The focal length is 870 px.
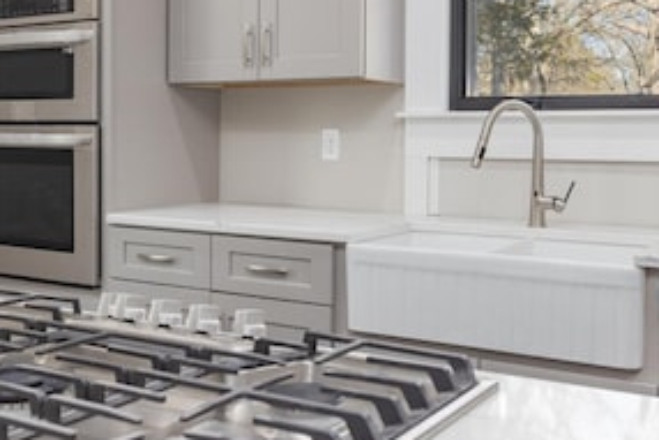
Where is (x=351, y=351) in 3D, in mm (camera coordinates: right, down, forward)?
(26, 153, 1039)

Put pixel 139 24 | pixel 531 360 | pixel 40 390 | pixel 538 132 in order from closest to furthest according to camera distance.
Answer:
1. pixel 40 390
2. pixel 531 360
3. pixel 538 132
4. pixel 139 24

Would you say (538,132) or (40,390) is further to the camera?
(538,132)

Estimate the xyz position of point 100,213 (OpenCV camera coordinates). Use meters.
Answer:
(-0.78, -0.03, 2.97)

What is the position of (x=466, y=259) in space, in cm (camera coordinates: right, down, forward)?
(34, 9, 217)

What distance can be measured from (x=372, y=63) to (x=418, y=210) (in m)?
0.53

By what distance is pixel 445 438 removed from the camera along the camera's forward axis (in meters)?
0.82

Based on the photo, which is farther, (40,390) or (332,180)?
(332,180)

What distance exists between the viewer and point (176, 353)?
1.02 meters

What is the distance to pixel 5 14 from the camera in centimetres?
317

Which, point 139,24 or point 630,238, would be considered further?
point 139,24

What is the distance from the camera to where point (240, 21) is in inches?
119

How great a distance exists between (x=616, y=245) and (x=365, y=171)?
1063mm

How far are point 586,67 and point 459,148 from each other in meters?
0.49

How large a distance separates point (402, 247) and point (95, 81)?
4.16 feet

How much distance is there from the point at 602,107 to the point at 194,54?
56.0 inches

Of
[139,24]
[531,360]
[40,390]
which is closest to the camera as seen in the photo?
[40,390]

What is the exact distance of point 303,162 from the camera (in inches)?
130

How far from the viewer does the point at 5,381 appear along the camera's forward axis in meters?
0.88

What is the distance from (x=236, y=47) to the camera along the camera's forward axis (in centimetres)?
303

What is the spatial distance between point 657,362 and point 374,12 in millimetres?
1442

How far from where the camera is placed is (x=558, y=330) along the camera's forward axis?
2067 mm

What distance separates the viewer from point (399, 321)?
90.7 inches
